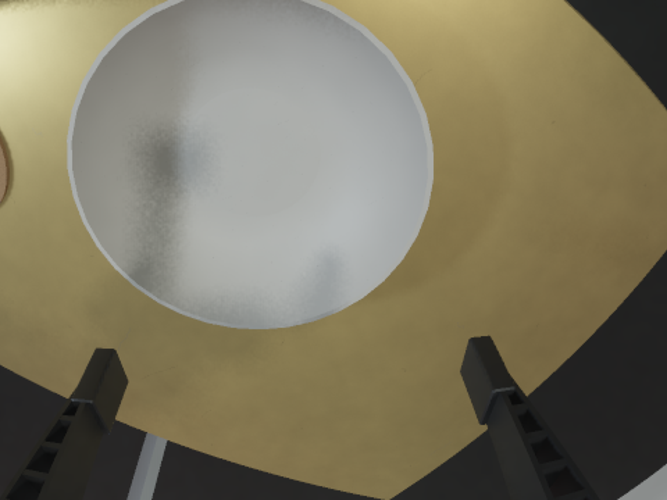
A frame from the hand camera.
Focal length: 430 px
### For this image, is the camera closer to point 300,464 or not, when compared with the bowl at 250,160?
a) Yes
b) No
b

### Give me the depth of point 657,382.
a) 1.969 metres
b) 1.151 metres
a

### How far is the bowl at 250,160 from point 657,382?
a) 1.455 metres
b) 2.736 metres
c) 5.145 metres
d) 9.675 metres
b

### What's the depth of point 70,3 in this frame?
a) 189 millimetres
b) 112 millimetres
a

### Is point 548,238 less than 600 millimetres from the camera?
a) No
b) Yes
b

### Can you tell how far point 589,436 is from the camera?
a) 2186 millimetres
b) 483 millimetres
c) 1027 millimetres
a

